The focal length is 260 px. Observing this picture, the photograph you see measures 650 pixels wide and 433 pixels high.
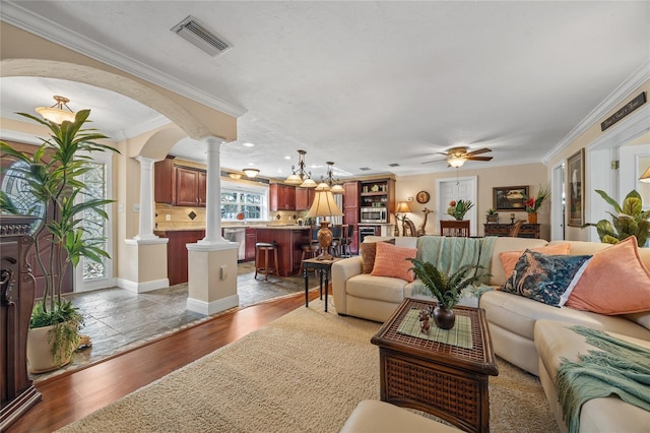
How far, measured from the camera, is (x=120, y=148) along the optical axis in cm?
420

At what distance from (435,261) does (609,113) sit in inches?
105

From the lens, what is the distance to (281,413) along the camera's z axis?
1483 mm

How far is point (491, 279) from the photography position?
267cm

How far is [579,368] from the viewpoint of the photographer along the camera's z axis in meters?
1.09

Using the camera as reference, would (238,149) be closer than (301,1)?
No

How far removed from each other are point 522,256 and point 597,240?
7.53ft

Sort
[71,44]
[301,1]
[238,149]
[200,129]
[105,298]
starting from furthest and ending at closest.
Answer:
[238,149]
[105,298]
[200,129]
[71,44]
[301,1]

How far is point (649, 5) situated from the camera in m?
1.61

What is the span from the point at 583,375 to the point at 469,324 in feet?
1.69

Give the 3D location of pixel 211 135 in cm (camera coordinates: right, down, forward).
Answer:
(-131, -93, 297)

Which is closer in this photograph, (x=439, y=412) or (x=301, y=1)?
(x=439, y=412)

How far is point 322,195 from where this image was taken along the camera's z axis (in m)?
3.33

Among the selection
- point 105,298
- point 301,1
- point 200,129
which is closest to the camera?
point 301,1

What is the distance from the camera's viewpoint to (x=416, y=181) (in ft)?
24.1

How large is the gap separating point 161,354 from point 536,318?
2.90m

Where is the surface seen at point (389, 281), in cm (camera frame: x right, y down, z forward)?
(68, 68, 271)

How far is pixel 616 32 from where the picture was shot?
1840mm

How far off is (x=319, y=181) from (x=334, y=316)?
6.18 m

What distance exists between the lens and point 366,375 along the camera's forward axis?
6.01 ft

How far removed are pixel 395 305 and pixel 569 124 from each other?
3.72 m

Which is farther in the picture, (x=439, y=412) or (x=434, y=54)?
(x=434, y=54)

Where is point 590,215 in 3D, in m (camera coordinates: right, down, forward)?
(3.59, -0.01, 3.47)
